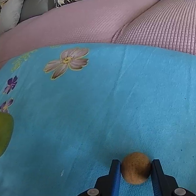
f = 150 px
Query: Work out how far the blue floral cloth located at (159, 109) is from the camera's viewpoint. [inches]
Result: 5.6 inches
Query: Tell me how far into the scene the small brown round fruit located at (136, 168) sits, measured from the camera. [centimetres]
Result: 10.2 centimetres
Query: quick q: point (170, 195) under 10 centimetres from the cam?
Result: yes
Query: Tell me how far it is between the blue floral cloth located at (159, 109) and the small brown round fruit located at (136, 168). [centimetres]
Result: 6.8 centimetres
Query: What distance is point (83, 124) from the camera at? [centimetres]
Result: 16.1 centimetres
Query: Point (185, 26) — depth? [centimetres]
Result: 24.4 centimetres
